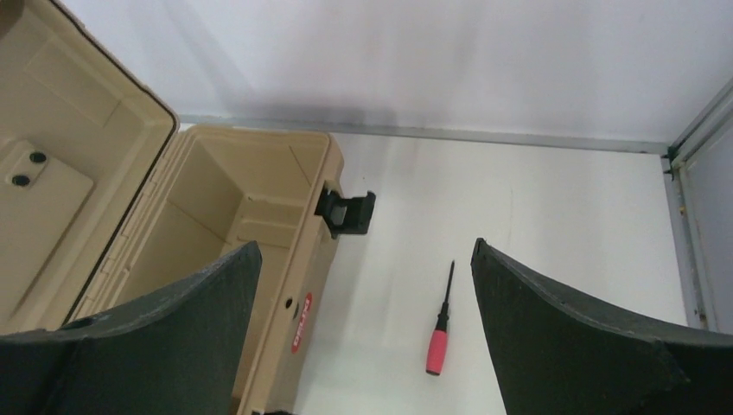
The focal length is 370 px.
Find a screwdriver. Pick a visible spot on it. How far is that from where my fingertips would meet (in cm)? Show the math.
Where the fingertips would meet: pixel (365, 250), depth ~ 14.9 cm
Screwdriver: pixel (438, 341), depth ~ 49.1 cm
Forward = object depth - fingertip depth = 49.1 - 14.9 = 34.2 cm
Right of the fingertips ~ 9.3 cm
Down from the fingertips ~ 15.9 cm
Straight-line distance = sqrt(forward**2 + right**2 + down**2) = sqrt(34.2**2 + 9.3**2 + 15.9**2) = 38.8 cm
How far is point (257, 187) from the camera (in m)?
0.63
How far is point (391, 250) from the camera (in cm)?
58.4
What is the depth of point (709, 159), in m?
0.54
